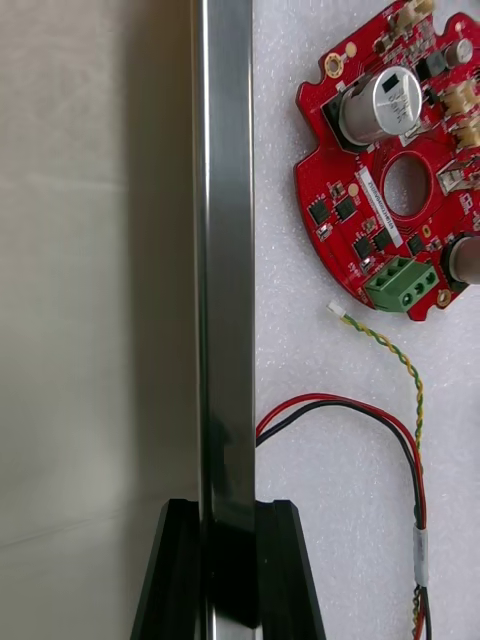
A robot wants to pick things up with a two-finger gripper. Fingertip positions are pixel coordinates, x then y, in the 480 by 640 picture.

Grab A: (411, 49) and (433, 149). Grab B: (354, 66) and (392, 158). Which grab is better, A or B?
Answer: B

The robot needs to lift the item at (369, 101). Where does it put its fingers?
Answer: [[349, 57], [390, 169]]

